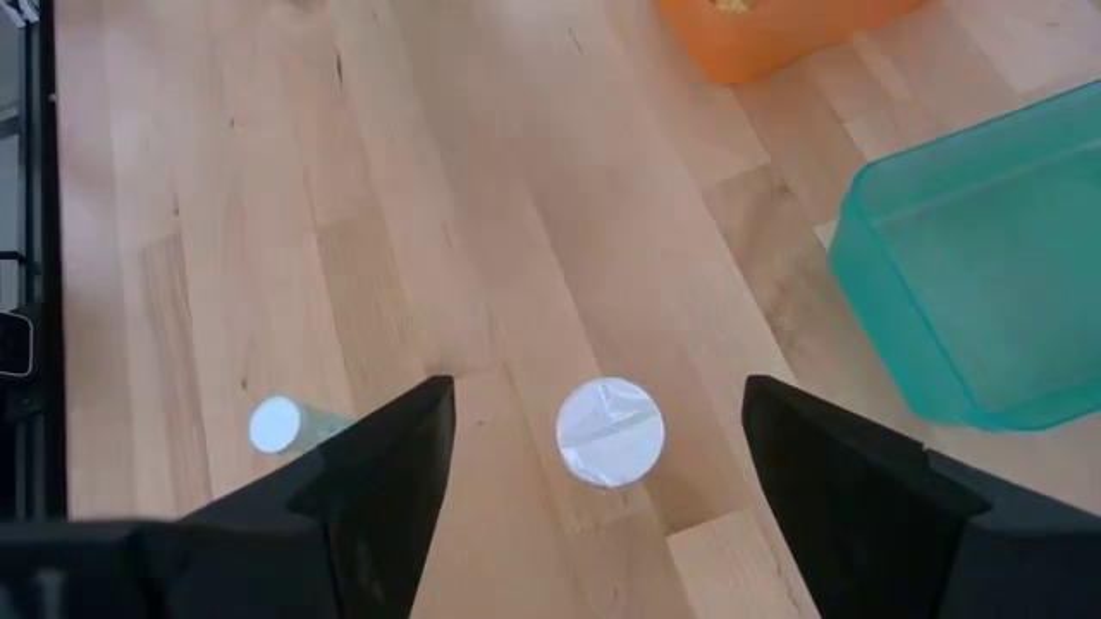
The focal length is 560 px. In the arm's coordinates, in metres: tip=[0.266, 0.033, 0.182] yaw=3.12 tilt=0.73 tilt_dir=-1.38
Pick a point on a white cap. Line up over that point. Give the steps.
White cap: at (609, 415)
Spot straight below the gripper: (634, 460)
Error right in the image: about -0.009 m
Error up in the image: about 0.019 m
Image right, in the arm's axes = (cos(yaw), sin(yaw)) = (cos(3.12), sin(3.12)) = (-1.000, 0.022)
Image up, in the arm's axes = (-sin(yaw), cos(yaw)) = (-0.022, -1.000)
Move = error right * image right + error up * image up = -0.009 * (-1.000, 0.022) + 0.019 * (-0.022, -1.000) = (0.009, -0.019) m
Target = tip + move = (0.266, 0.033) + (0.009, -0.019) = (0.275, 0.014) m
Length of the move = sqrt(0.009^2 + (-0.019)^2) = 0.021 m
Lined up before the move (within 0.02 m)? 0.021 >= 0.02, so no
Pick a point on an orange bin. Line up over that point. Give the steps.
Orange bin: at (744, 43)
Spot straight below the gripper: (634, 460)
Error right in the image: about 0.073 m
Error up in the image: about 0.235 m
Image right, in the arm's axes = (cos(yaw), sin(yaw)) = (cos(3.12), sin(3.12)) = (-1.000, 0.022)
Image up, in the arm's axes = (-sin(yaw), cos(yaw)) = (-0.022, -1.000)
Move = error right * image right + error up * image up = 0.073 * (-1.000, 0.022) + 0.235 * (-0.022, -1.000) = (-0.078, -0.233) m
Target = tip + move = (0.266, 0.033) + (-0.078, -0.233) = (0.188, -0.200) m
Length of the move = sqrt((-0.078)^2 + (-0.233)^2) = 0.246 m
Lined up before the move (within 0.02 m)? 0.246 >= 0.02, so no
